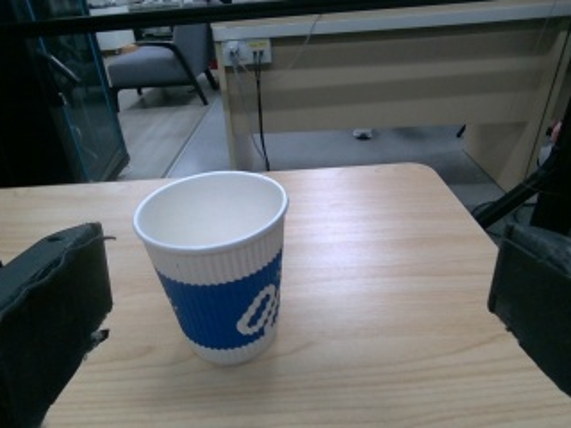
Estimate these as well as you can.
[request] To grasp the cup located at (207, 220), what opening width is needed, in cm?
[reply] 6.5 cm
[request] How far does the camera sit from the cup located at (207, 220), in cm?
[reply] 23.9 cm
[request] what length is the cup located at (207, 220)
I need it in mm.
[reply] 107 mm
